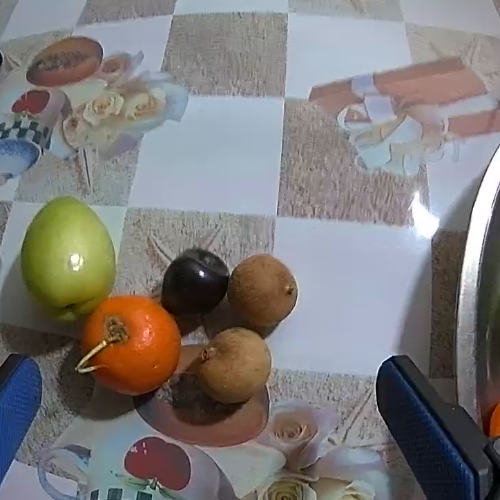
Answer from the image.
How wide should I open the fingers to get around the dark cherry @ 194,284? In cm, please. Write numbers in words.
two centimetres
I'd like the distance from the camera to the dark cherry @ 194,284. In cm, please. Write numbers in words.
fifteen centimetres
